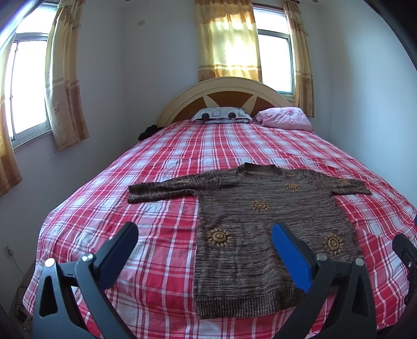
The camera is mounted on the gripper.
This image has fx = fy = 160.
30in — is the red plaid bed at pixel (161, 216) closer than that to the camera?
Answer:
yes
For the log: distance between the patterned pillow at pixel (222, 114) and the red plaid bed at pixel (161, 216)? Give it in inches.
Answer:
55.4in
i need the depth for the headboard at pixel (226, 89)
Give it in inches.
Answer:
66.8in
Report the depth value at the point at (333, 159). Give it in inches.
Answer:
26.6in
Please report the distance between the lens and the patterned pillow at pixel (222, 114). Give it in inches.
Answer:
61.2in
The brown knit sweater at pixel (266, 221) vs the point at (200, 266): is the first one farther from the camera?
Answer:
yes
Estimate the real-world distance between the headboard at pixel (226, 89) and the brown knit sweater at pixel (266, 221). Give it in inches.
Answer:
70.4in
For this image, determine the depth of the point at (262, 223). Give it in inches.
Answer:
13.7in
